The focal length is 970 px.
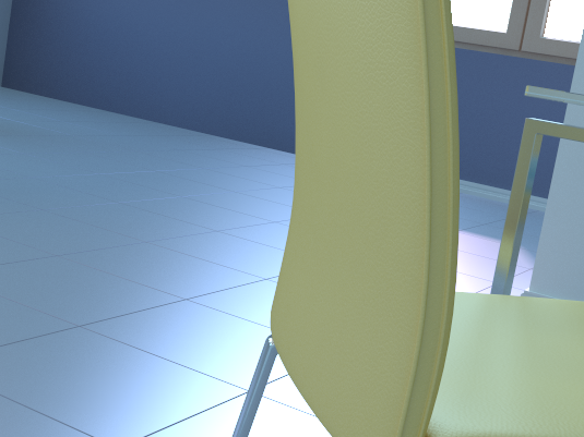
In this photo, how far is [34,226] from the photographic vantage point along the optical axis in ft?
8.52

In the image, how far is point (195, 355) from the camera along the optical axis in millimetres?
1800

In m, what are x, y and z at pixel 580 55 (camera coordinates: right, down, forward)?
(0.73, -0.41, 2.46)

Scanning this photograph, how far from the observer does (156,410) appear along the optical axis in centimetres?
152

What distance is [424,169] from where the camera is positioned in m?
0.57

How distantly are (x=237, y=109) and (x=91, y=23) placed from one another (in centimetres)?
123

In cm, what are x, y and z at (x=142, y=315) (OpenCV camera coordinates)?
(-31, 20, 198)

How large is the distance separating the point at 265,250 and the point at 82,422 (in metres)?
1.41

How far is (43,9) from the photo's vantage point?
6.20m

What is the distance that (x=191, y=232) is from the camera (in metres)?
2.86

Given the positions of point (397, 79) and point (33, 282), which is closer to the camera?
point (397, 79)

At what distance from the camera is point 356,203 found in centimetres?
66

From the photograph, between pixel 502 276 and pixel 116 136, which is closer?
pixel 502 276

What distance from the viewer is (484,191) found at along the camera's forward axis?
16.0 ft

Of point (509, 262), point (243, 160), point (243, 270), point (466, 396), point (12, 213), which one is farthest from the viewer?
point (243, 160)

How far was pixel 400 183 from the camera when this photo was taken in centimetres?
60

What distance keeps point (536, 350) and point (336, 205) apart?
9.7 inches

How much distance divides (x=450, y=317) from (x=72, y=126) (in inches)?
178

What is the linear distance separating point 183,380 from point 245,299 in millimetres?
592

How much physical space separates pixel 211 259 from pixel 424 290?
2009 millimetres

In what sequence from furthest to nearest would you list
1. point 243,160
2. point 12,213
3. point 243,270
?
point 243,160, point 12,213, point 243,270

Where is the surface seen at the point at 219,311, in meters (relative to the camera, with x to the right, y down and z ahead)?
(-0.16, 0.20, 2.12)

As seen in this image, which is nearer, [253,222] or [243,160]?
[253,222]
